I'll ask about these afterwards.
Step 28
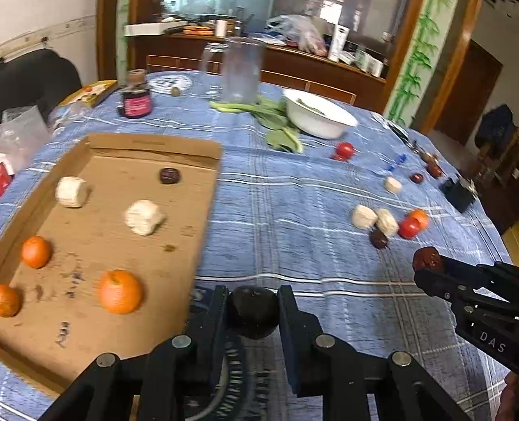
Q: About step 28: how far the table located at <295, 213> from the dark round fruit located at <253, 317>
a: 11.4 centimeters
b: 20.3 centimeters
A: b
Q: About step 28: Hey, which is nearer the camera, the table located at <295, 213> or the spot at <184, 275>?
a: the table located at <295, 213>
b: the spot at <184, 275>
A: b
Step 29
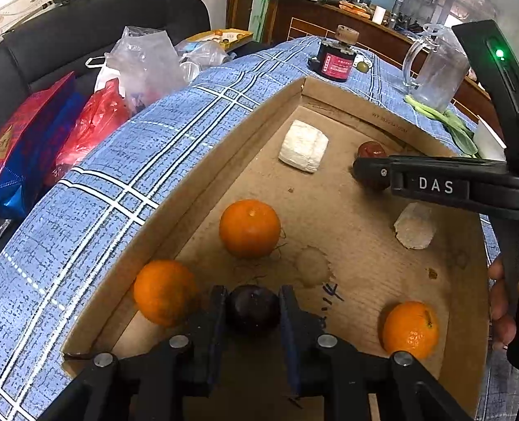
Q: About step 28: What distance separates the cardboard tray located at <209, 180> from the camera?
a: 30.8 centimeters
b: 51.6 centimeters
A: a
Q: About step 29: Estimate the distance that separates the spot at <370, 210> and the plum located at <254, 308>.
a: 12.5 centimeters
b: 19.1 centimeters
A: a
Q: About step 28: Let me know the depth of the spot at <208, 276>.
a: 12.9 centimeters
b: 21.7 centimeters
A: b
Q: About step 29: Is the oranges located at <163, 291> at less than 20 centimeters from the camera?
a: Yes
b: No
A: a
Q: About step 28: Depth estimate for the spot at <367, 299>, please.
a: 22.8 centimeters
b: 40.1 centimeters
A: a
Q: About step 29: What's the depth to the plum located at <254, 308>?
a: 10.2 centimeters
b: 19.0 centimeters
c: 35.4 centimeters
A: a
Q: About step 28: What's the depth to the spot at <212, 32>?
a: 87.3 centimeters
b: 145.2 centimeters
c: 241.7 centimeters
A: a
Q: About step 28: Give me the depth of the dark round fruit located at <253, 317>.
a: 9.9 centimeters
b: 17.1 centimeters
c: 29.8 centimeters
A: a
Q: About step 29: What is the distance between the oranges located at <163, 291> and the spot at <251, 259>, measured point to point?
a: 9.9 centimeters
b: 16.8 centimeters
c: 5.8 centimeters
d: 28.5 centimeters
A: c
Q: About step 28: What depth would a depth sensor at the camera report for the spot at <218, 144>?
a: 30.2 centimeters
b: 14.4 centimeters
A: a
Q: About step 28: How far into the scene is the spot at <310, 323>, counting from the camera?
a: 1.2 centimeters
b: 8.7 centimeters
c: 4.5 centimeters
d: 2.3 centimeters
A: b
